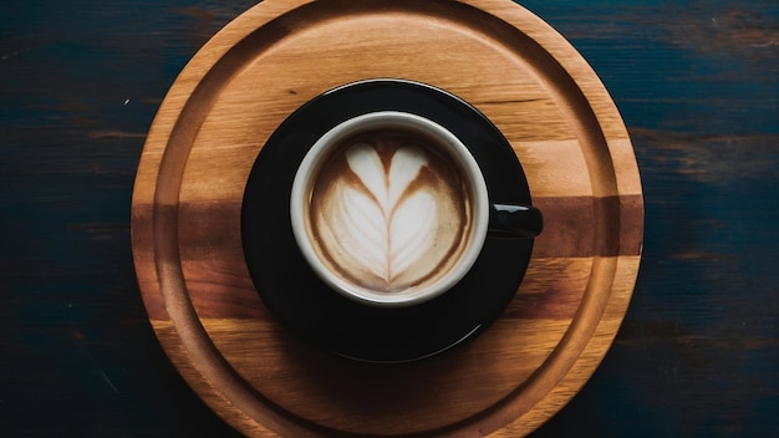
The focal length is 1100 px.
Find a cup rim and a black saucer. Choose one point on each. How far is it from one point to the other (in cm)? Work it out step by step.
Cup rim: pixel (320, 158), depth: about 53.1 cm
Black saucer: pixel (341, 311), depth: about 55.4 cm
Offset across the image: about 7.7 cm
Depth offset = 55.4 - 53.1 = 2.3 cm
Straight-line distance = sqrt(offset across the image^2 + depth offset^2) = sqrt(7.7^2 + 2.3^2) = 8.0 cm
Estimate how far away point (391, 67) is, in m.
0.58
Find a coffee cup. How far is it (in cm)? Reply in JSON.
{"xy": [395, 210], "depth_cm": 54.3}
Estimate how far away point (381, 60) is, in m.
0.58
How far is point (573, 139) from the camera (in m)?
0.57
